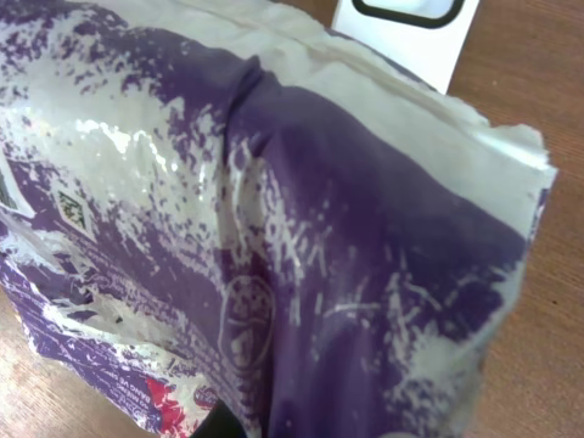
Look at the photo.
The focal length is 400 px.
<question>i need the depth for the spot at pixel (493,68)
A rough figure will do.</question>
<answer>Roughly 30 cm.</answer>
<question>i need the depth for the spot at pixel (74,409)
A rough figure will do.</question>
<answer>Roughly 32 cm.</answer>
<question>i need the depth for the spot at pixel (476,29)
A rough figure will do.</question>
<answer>Roughly 31 cm.</answer>
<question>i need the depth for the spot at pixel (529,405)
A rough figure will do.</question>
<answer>Roughly 25 cm.</answer>
